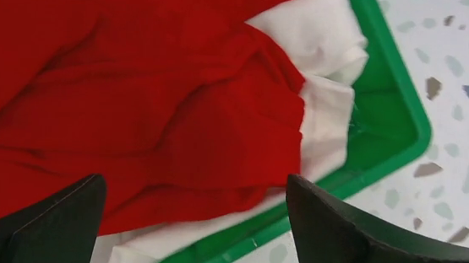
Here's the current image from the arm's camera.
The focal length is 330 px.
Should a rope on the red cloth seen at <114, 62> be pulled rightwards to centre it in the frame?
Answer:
yes
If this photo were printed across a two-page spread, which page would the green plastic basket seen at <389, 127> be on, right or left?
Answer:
right
